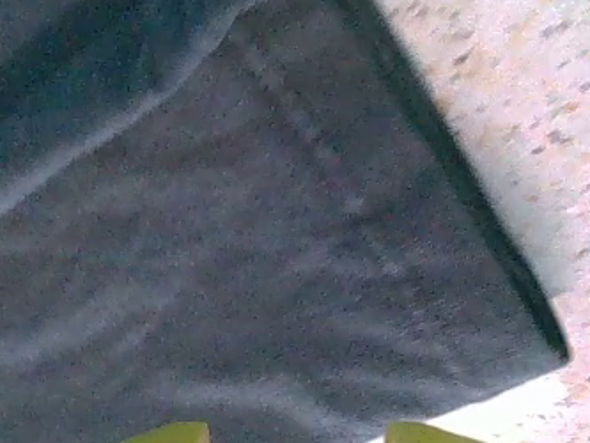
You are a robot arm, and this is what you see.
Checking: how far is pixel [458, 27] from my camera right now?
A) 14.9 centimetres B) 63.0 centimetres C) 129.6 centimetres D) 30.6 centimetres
A)

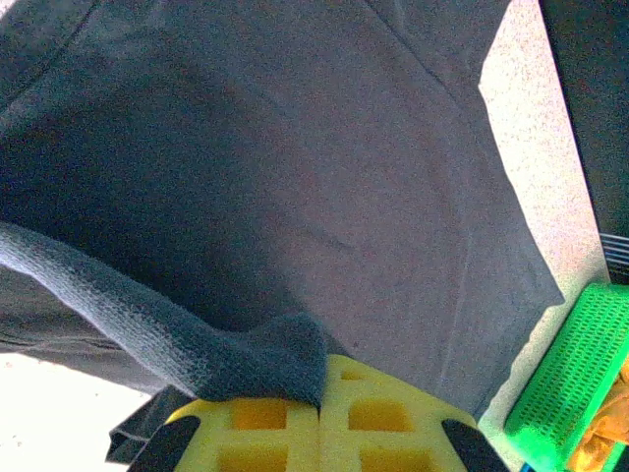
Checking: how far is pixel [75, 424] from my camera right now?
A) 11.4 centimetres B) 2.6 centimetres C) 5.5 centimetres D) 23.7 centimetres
D)

